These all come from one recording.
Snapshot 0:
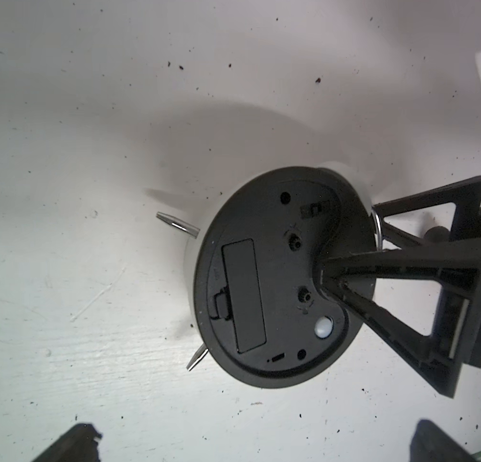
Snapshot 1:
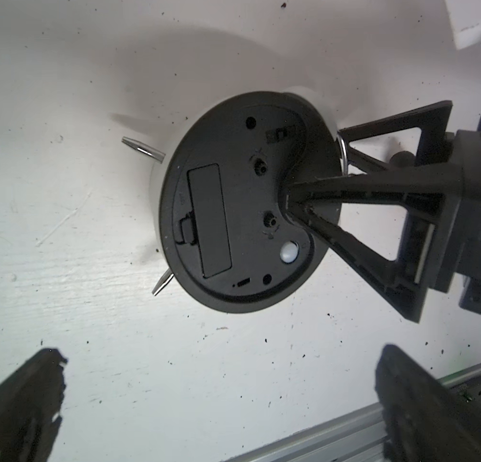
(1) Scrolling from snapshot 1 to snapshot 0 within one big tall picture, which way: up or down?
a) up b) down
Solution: a)
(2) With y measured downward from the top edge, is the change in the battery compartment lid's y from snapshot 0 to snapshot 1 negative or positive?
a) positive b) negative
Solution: b)
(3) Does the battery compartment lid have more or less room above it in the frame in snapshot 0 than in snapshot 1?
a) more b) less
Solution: a)
